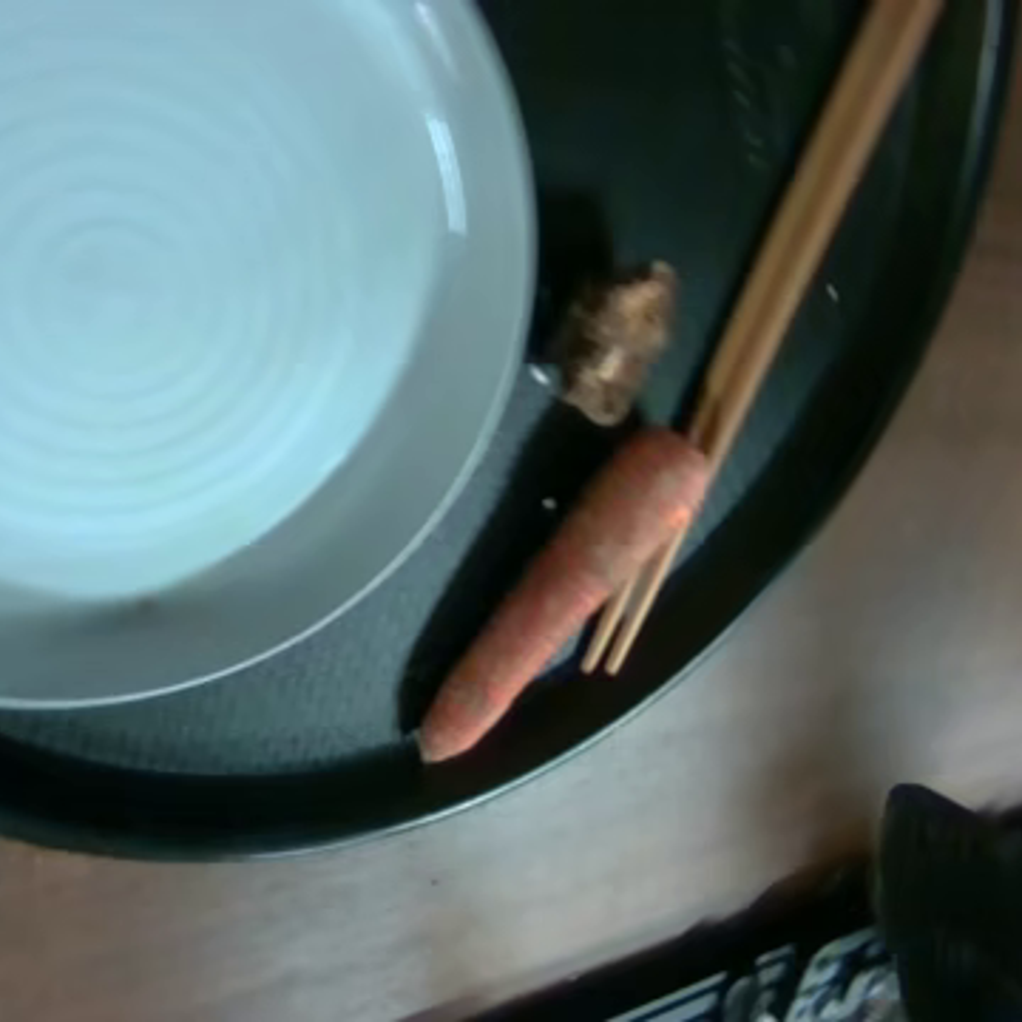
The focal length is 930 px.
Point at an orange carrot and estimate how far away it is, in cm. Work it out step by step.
Pixel: (643, 495)
Opposite edges: (421, 728), (691, 449)
Apparent size = sqrt((691 - 421)^2 + (728 - 449)^2) = 388 px
Actual size: about 11.8 cm
Depth = focal length * actual size / apparent size = 930 * 11.8 / 388 = 28.3 cm
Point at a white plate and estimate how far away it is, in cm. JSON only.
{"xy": [24, 285], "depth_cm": 18.9}
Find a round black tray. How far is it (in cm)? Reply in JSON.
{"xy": [256, 765], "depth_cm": 27.6}
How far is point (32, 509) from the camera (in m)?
0.210
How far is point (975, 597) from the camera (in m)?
0.435
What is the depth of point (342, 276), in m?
0.219
